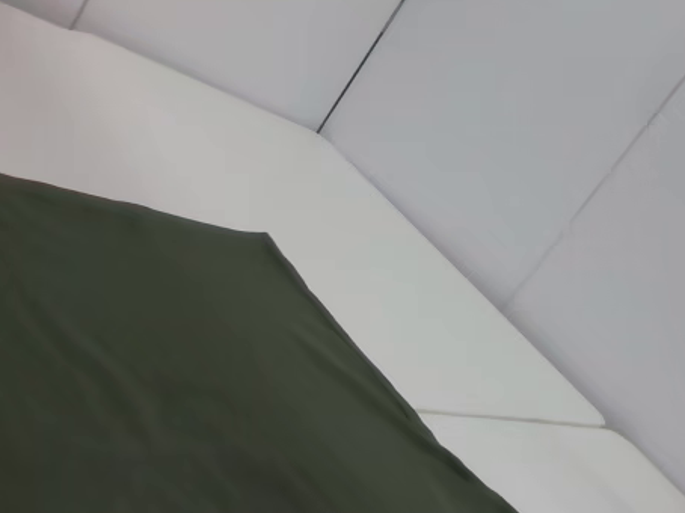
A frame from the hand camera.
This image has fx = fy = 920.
Operator: Camera-to-shirt at x=160, y=432 range in millimetres?
Robot: ~463 mm.
Operator: depth check: the spot at pixel x=145, y=208 beyond the spot at pixel x=377, y=132? True or false?
Robot: False.
Operator: The spot at pixel x=516, y=272 — depth in millimetres?
Robot: ~1073 mm.
Operator: Determine the distance from the spot at pixel x=516, y=272 to the shirt at x=160, y=432. Use millimetres.
Robot: ~681 mm.
Operator: Quick one: depth of the spot at pixel x=156, y=118 in millimetres?
Robot: ~897 mm.
Operator: Is the spot at pixel x=361, y=210 more distant from the camera than 2300 mm? True or false?
Robot: False.
Operator: Give the depth of the spot at pixel x=486, y=195 relative to the camera. Use millimetres.
Robot: ~1108 mm.
Operator: Compute the depth of the spot at pixel x=637, y=199 in camera coordinates. Use millimetres.
Robot: ~979 mm.
